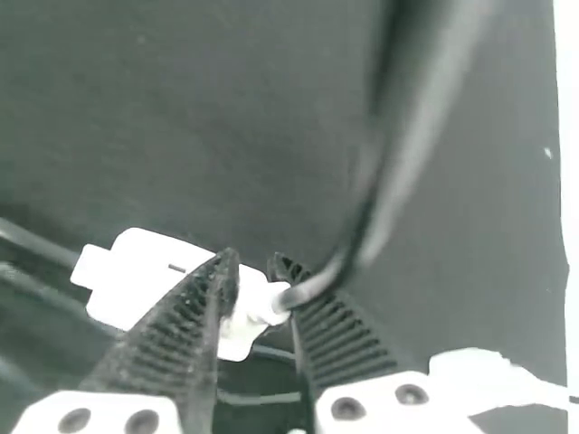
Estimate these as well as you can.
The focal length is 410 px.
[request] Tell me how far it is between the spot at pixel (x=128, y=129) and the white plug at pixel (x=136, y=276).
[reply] 50 mm
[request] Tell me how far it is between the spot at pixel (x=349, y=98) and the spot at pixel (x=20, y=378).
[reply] 173 mm
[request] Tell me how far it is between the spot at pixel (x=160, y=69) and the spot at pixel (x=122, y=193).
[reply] 47 mm
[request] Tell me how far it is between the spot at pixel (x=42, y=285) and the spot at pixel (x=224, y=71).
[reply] 100 mm
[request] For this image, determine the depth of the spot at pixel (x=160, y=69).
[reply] 147 mm
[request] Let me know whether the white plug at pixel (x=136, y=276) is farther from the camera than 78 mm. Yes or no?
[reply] yes
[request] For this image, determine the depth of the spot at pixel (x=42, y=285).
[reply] 119 mm
